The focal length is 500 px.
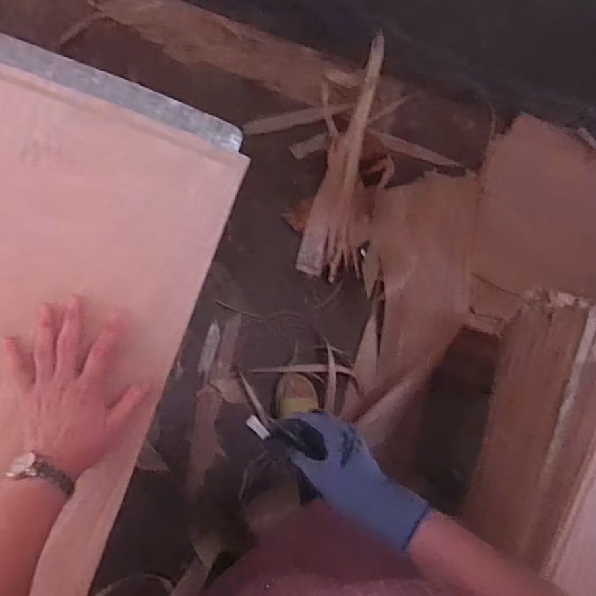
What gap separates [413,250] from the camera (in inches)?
50.45

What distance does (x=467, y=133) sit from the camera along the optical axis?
130.4 cm

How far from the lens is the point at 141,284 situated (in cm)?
54.0

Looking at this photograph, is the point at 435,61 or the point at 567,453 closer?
the point at 567,453

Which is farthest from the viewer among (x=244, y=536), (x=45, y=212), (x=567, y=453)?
(x=244, y=536)

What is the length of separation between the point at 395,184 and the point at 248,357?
58.6cm

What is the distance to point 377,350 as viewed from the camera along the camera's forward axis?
4.216 feet

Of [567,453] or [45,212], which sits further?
[567,453]

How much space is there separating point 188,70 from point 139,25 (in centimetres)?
15.9

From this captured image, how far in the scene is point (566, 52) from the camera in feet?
3.62

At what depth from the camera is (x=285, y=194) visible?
1.28 meters

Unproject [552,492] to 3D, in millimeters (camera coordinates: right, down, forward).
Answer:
(367, 281, 720)

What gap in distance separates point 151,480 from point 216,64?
1.09 m

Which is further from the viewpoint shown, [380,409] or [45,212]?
[380,409]

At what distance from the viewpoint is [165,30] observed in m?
1.30

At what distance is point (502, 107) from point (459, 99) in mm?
106

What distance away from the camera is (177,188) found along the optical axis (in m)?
0.55

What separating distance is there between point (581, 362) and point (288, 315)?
0.70 meters

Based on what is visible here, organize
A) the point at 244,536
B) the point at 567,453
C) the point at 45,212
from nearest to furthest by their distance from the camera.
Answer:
the point at 45,212 < the point at 567,453 < the point at 244,536

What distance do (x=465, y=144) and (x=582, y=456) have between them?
34.56 inches

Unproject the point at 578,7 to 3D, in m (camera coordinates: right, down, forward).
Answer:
(0.585, -0.606, 1.041)

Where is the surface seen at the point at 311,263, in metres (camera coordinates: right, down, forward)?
(0.035, -0.089, 1.283)

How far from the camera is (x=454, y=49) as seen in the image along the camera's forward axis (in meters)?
1.22
